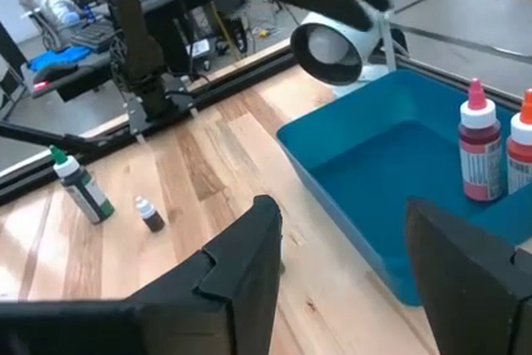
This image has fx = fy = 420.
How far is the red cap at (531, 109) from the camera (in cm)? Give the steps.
Actual size ≈ 2.6 cm
Opposite edges: (531, 89), (531, 124)
Size in pixels = 124 - 89 = 35 px
Distance = focal length * actual size / size in pixels = 420 * 2.6 / 35 = 31.2 cm
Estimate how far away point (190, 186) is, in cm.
57.8
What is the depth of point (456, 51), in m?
2.800
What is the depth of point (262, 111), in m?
0.709
